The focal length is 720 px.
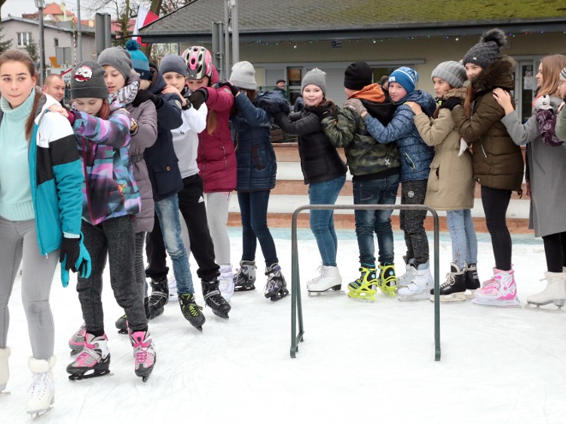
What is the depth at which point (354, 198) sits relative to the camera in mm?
5174

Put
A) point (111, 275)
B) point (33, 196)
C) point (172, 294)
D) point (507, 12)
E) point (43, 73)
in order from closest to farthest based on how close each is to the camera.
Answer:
point (33, 196) < point (111, 275) < point (172, 294) < point (507, 12) < point (43, 73)

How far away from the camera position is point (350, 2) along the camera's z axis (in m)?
16.9

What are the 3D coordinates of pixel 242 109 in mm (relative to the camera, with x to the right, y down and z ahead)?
(-272, -684, 4801)

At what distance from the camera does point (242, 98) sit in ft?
15.6

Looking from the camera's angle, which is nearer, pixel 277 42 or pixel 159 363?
pixel 159 363

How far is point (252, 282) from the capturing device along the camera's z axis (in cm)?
552

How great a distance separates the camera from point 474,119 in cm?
469

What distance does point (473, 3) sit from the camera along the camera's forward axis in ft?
51.1

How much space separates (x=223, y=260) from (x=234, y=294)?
1.45 ft

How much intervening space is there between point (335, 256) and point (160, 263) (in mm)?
1312

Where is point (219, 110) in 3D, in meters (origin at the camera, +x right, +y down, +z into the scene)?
(-0.41, -0.66, 4.68)

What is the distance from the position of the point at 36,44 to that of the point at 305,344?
6956 centimetres

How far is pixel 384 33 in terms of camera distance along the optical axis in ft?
48.3

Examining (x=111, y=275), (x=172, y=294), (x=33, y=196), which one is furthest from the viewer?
(x=172, y=294)

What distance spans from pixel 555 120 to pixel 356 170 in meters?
1.34

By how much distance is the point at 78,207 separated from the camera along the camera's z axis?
10.1 feet

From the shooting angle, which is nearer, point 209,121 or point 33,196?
point 33,196

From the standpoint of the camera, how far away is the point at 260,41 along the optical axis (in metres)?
15.5

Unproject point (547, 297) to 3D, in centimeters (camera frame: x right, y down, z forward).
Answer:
(175, 57, 479)

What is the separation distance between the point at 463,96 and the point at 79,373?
3.08 m

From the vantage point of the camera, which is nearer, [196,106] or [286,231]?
[196,106]

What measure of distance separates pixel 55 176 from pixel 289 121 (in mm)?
2237
